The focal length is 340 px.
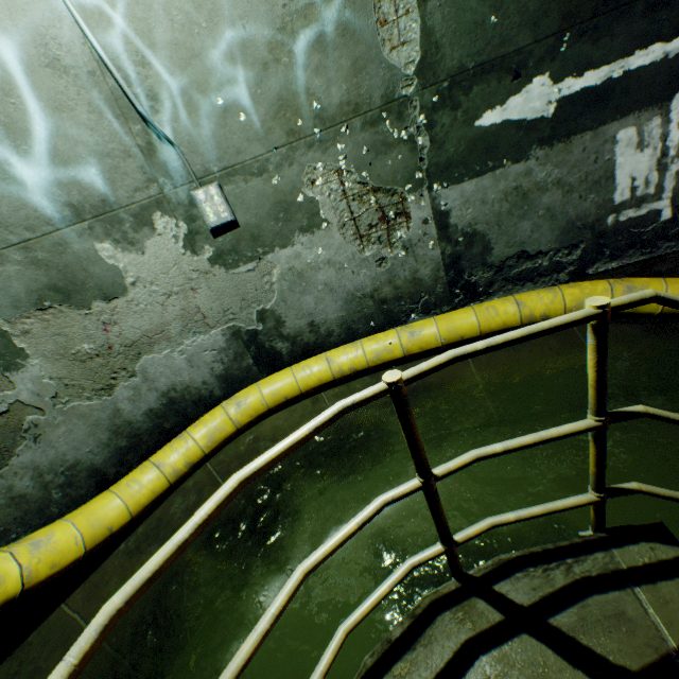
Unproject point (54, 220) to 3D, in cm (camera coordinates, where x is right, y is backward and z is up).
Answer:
(-256, -305, 107)

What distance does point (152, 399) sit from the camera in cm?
393

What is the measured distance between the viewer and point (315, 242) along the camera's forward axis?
4.06 metres

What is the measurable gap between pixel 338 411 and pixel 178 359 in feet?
11.4

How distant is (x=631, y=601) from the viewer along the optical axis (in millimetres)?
1403

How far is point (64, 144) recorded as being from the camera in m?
2.82

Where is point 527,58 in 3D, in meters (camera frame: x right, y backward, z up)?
(1.77, -3.19, 2.64)

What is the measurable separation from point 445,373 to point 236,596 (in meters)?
3.16

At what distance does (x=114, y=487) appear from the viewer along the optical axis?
3.46m

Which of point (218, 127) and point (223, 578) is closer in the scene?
point (223, 578)

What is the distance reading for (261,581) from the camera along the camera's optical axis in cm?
303

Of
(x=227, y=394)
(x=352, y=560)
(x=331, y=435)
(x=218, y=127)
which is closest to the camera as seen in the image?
(x=352, y=560)

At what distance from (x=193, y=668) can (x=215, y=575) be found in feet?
2.01

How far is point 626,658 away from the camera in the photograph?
1.28 m

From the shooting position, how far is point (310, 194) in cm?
381

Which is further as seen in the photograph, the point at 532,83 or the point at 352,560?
the point at 532,83

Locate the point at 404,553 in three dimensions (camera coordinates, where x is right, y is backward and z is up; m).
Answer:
(0.54, -2.83, -1.78)

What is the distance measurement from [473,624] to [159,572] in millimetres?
1420

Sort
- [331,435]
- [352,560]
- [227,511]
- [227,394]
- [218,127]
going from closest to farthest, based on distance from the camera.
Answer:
[352,560] < [218,127] < [227,511] < [331,435] < [227,394]

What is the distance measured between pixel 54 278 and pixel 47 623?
119 inches

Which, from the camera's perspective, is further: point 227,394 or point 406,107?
point 227,394

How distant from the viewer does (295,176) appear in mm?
3691

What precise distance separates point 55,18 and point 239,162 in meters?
1.54
